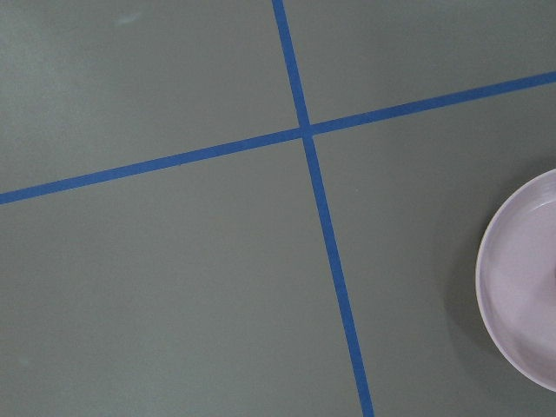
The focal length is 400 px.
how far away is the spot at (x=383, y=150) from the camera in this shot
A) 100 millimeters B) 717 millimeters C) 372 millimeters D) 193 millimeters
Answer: C
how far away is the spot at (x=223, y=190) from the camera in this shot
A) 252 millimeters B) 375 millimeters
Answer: B
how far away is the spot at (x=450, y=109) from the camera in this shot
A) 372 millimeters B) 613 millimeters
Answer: A
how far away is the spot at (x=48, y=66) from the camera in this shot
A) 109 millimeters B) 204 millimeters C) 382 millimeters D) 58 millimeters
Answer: C
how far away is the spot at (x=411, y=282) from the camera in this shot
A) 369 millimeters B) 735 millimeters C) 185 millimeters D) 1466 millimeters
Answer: A
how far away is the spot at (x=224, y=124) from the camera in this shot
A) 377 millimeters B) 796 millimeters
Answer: A
